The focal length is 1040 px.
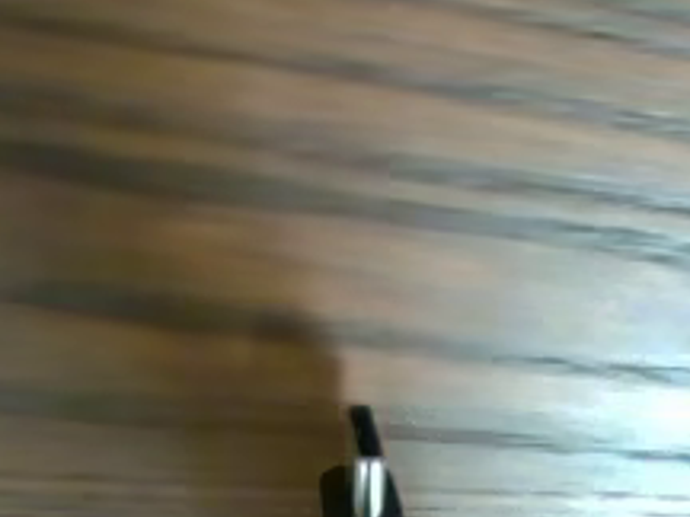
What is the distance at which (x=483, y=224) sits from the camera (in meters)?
0.087

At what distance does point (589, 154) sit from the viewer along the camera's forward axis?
0.086 m

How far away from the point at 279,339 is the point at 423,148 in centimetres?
2.1

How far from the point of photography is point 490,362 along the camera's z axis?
9.3cm

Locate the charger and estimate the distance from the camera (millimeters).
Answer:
(365, 483), 91 millimeters

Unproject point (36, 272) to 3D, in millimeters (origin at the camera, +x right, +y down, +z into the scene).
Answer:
(-25, 1, 84)

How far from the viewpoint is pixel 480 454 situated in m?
0.098

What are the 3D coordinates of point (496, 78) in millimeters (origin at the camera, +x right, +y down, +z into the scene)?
(12, -14, 82)

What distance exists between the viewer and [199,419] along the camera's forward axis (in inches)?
3.62

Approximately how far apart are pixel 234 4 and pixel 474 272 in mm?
30

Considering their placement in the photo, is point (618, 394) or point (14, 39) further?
point (618, 394)

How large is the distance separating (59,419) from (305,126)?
0.034 meters

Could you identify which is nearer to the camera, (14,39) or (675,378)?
(14,39)

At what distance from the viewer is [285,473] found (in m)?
0.095

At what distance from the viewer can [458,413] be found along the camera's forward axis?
0.312 feet

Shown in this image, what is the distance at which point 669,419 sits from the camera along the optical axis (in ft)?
0.323

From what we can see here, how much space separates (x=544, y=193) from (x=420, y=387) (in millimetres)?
21
